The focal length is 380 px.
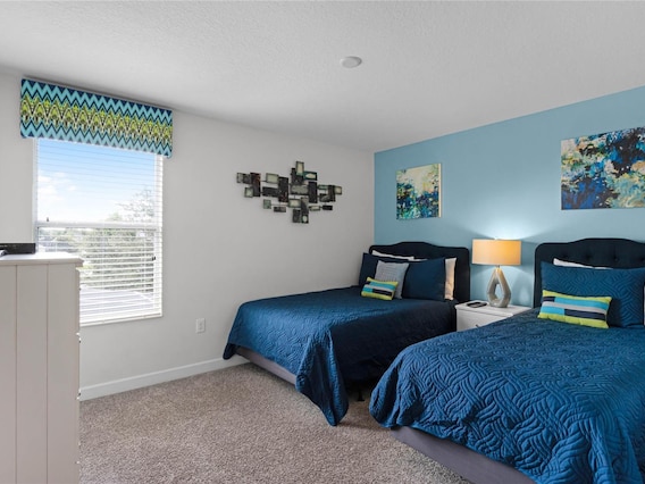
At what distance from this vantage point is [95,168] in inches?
115

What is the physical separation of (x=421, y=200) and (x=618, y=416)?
3012 millimetres

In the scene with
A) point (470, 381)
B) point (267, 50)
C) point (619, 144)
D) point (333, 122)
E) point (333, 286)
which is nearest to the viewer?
point (470, 381)

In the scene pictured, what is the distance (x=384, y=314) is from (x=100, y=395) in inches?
88.4

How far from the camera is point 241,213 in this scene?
369 cm

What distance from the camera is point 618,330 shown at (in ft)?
7.84

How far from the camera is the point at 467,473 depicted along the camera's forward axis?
5.72ft

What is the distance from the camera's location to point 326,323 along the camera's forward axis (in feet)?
8.89

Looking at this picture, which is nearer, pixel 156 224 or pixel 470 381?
pixel 470 381

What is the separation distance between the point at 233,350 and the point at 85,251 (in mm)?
1489

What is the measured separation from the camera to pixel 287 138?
13.2 ft

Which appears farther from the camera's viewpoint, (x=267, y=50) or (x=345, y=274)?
(x=345, y=274)

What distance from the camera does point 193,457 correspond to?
2131 millimetres

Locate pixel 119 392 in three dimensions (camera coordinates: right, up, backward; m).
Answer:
(-1.58, -1.17, -2.99)

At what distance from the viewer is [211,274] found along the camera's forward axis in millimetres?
3502

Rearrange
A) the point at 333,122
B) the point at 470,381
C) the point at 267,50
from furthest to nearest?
the point at 333,122 → the point at 267,50 → the point at 470,381

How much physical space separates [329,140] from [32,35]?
8.90 feet

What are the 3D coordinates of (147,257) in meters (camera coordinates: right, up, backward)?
(-1.46, -0.13, -3.18)

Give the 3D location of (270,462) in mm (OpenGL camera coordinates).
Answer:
(-281, -1198, -2080)

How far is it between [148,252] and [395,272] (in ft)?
7.39

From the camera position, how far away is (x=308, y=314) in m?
2.98

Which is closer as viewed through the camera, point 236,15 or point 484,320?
point 236,15

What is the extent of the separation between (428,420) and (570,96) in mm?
2622
